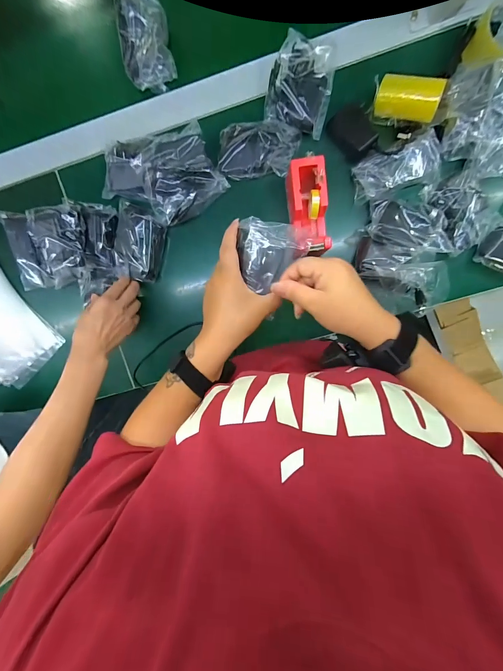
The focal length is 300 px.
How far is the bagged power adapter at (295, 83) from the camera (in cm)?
45.5
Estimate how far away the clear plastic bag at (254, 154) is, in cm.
46.9
